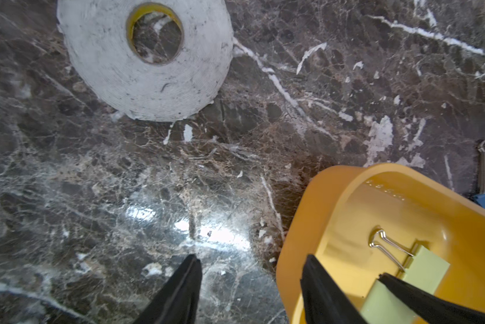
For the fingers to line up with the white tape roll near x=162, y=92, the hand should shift 7.0 centimetres left.
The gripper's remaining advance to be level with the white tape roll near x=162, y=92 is 9.5 centimetres.
